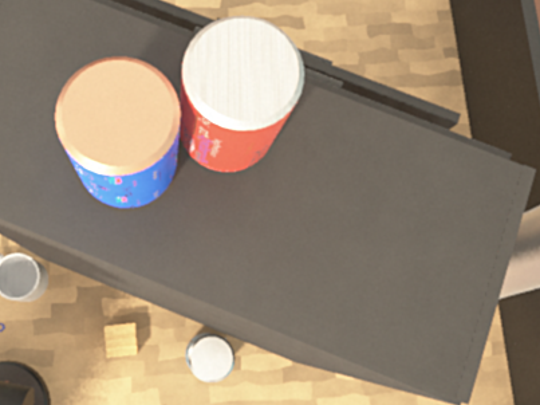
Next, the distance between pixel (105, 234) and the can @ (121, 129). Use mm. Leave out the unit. 121
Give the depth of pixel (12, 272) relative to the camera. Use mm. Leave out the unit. 966
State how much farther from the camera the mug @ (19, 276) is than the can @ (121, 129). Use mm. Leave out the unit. 609
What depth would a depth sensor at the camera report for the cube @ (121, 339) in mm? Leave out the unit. 936
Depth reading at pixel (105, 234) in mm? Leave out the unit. 452
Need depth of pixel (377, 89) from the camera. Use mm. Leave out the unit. 678
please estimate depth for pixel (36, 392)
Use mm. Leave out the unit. 911
